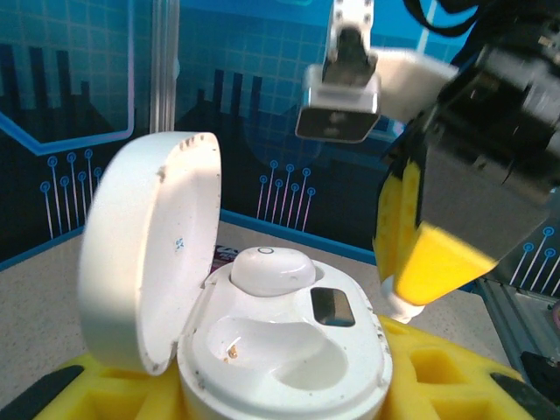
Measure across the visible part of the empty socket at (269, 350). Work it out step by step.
True size ≈ 2.5 cm
Edge pixels: (206, 341), (347, 362)
Size in pixels = √((347 − 206)² + (362 − 341)²) = 143 px
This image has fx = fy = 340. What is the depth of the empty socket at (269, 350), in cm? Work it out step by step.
Distance from the camera = focal length × true size / size in pixels = 340 × 2.5 / 143 = 5.9 cm
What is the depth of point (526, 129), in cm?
13.7
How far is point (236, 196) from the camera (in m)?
0.791
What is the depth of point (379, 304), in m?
0.545
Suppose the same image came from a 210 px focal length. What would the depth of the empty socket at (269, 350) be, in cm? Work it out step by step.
Distance from the camera = focal length × true size / size in pixels = 210 × 2.5 / 143 = 3.7 cm
